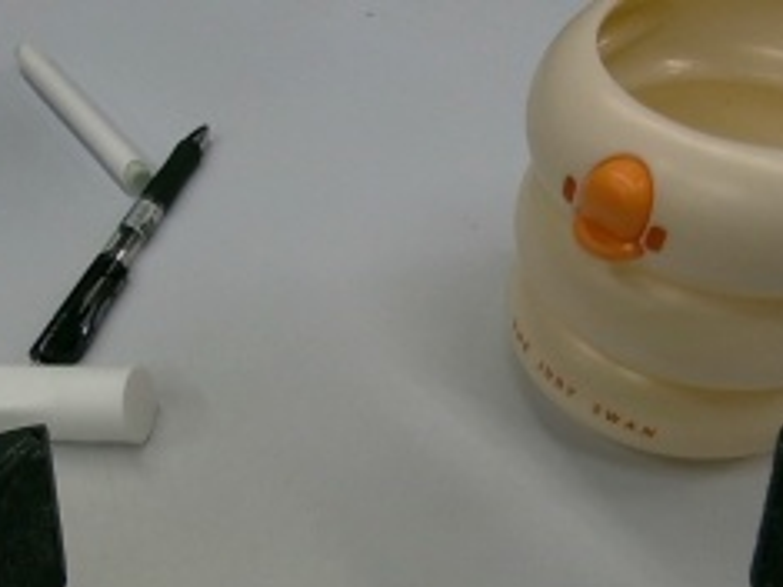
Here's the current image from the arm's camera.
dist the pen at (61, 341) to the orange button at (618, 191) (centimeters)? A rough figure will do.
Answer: 19 cm.
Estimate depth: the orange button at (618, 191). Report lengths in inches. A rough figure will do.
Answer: 6 in.
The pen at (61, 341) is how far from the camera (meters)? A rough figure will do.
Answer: 0.25 m.
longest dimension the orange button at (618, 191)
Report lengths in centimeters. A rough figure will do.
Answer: 2 cm.
